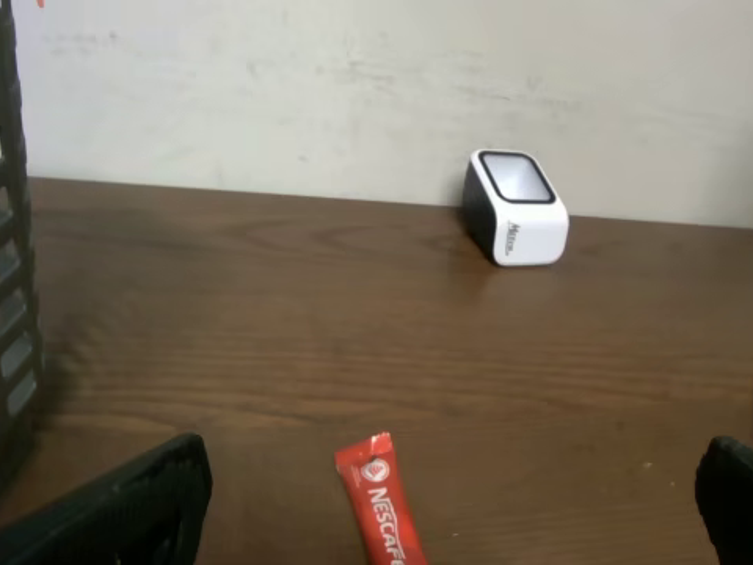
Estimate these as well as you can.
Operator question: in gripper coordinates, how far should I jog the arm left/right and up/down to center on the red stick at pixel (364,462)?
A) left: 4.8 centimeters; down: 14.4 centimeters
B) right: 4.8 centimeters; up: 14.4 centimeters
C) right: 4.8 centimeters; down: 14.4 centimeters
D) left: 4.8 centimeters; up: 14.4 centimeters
A
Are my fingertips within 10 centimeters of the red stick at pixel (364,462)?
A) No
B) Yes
A
